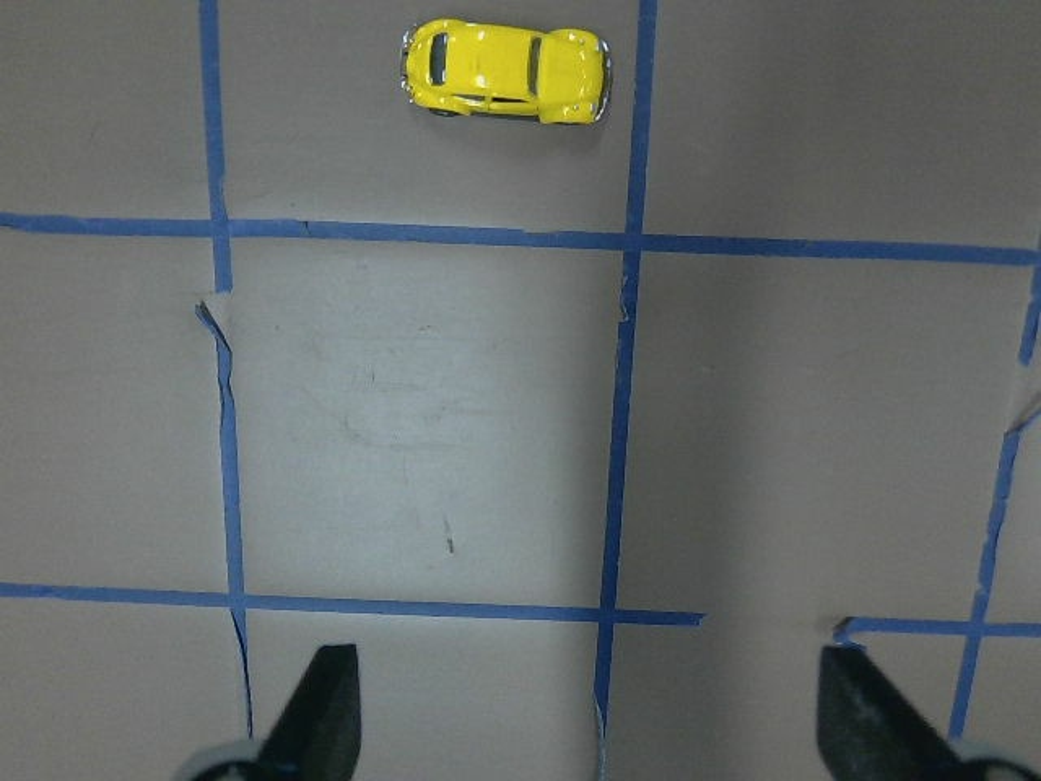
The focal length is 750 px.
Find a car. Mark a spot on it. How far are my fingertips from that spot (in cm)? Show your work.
Where the fingertips would meet: at (583, 664), depth ≈ 16.0 cm
Car: at (464, 69), depth ≈ 39.0 cm
Ahead = object depth − fingertip depth = 39.0 − 16.0 = 23.0 cm
Right of the fingertips ≈ -4.4 cm
Down from the fingertips ≈ -22.5 cm
Straight-line distance = √(ahead² + right² + down²) = √(23.0² + (-4.4)² + (-22.5)²) = 32.5 cm
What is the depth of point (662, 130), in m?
0.43
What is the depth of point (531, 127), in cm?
42.8
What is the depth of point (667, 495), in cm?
47.9
